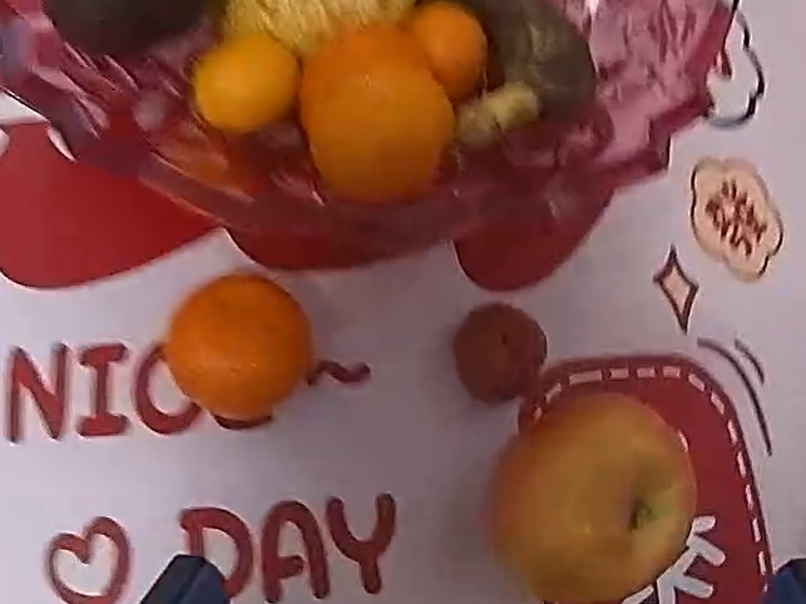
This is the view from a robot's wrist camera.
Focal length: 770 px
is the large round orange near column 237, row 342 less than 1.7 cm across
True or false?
false
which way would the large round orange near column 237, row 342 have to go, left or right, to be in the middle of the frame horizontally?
right
